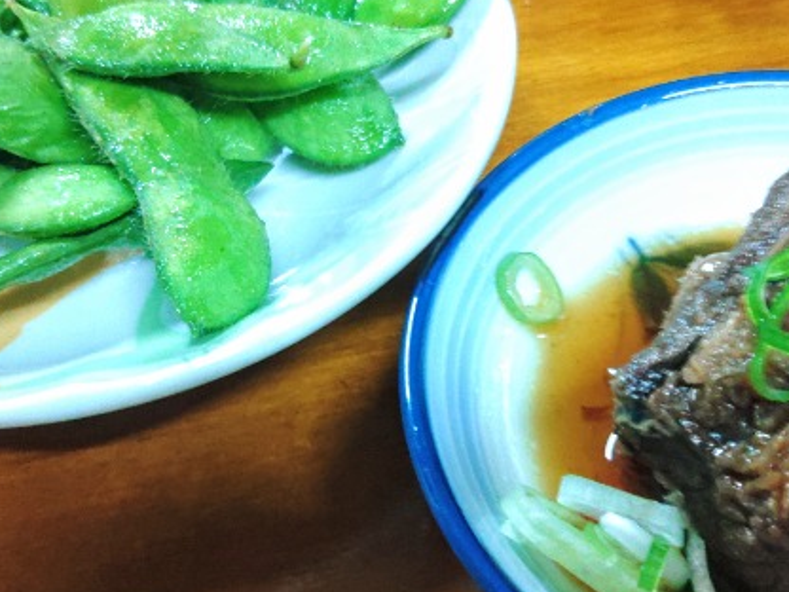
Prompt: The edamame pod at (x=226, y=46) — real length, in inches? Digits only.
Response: 2.5

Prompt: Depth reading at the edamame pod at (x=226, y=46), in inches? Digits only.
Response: 8.2

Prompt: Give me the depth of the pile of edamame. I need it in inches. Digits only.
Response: 8.2

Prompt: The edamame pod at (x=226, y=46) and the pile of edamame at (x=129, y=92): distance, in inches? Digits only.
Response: 0.6

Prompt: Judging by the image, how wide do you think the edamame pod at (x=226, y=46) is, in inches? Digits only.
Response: 0.5

